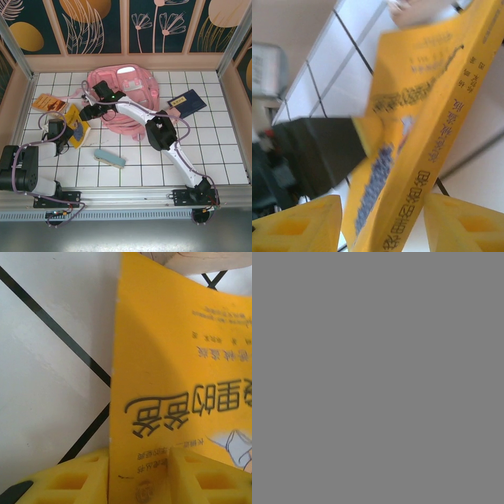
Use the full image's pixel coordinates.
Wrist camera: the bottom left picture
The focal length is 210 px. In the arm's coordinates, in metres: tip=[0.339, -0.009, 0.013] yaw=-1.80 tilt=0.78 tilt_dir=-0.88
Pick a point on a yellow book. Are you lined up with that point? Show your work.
Yellow book: pixel (198, 360)
Spot straight below the gripper: (142, 459)
Offset right in the picture ≈ 0.025 m
Offset up in the picture ≈ 0.045 m
Picture right, in the arm's axes = (cos(yaw), sin(yaw)) = (cos(-1.80), sin(-1.80)) = (-0.227, -0.974)
Picture up, in the arm's axes = (-sin(yaw), cos(yaw)) = (0.974, -0.227)
Move = offset right * picture right + offset up * picture up = 0.025 * (-0.227, -0.974) + 0.045 * (0.974, -0.227) = (0.038, -0.035) m
New position = tip + move = (0.339, -0.009) + (0.038, -0.035) = (0.377, -0.044) m
Distance to move = sqrt(0.038^2 + (-0.035)^2) = 0.052 m
Lined up (within 0.02 m)? 0.052 >= 0.02, so no
